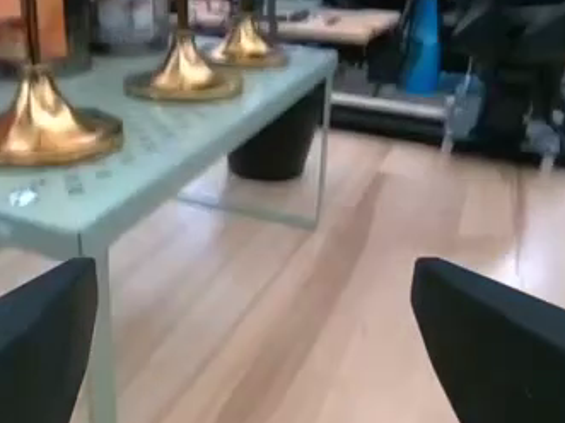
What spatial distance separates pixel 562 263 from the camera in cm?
47.5

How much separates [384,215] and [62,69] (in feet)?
1.058

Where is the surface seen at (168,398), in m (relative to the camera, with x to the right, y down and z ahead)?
(-0.063, 0.102, 0.300)

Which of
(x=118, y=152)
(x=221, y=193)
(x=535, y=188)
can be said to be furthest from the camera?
(x=535, y=188)

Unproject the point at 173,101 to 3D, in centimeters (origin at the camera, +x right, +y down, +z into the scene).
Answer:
(-5.7, -5.7, 27.9)

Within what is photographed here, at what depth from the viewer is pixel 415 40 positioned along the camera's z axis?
3721 millimetres

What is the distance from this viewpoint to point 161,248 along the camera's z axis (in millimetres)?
443

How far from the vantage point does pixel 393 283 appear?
0.426m

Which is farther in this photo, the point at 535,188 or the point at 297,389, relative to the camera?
the point at 535,188

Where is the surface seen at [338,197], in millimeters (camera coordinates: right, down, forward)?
(53, -15, 561)

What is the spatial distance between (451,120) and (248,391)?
1.725 feet

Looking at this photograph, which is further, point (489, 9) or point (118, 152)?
point (489, 9)

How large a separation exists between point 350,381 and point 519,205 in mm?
325

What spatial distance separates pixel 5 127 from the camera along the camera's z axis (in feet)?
0.646

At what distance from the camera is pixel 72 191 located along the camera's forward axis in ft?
0.573

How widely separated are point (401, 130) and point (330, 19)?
5.643 ft

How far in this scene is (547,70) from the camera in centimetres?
64.5

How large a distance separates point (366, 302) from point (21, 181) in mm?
275

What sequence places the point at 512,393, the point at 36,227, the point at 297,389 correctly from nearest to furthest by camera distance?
the point at 512,393 < the point at 36,227 < the point at 297,389

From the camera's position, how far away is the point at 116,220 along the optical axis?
170 millimetres

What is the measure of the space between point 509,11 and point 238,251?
0.951 ft

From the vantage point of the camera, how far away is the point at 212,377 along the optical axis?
318 mm

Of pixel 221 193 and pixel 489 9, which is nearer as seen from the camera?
pixel 489 9
